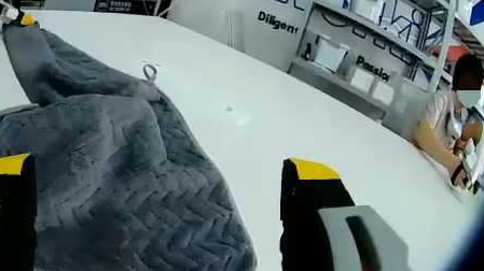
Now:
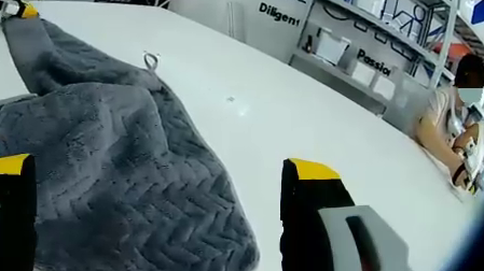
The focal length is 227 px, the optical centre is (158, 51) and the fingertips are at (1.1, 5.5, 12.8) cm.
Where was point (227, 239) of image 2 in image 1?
[225, 245]
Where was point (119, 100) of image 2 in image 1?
[119, 111]
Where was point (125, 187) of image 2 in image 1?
[125, 195]
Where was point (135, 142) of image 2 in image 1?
[134, 152]
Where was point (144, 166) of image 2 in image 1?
[144, 175]
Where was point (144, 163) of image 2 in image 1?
[144, 173]
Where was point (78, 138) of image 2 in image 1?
[79, 148]
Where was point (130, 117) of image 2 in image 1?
[130, 128]
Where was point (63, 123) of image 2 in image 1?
[65, 133]
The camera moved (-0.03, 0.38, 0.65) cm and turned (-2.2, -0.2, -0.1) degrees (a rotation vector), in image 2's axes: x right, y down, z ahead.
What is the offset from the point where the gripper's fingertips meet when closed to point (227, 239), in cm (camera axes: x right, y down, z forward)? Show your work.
Same point in image 1: (225, 245)
Lens distortion: too large to triangulate
Depth ≈ 14.1 cm
Right of the camera ≈ 6.0 cm
Down from the camera ≈ 16.6 cm
Offset = (right, down, depth) − fingertips = (6.0, 16.6, 14.1) − (1.1, 5.5, 12.8) = (4.9, 11.1, 1.3) cm
Is that point where the fingertips would close? no
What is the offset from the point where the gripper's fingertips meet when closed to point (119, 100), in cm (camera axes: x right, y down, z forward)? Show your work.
Same point in image 1: (119, 111)
Lens distortion: small
Without the rotation = (119, 111) rotated by (2.2, 0.2, 0.1) degrees = (120, 102)
Disparity in y = 102 − 100 = 2 px, too small to triangulate
Depth ≈ 22.6 cm
Right of the camera ≈ -4.1 cm
Down from the camera ≈ 5.1 cm
Offset = (right, down, depth) − fingertips = (-4.1, 5.1, 22.6) − (1.1, 5.5, 12.8) = (-5.2, -0.4, 9.8) cm
Is that point where the fingertips would close? no
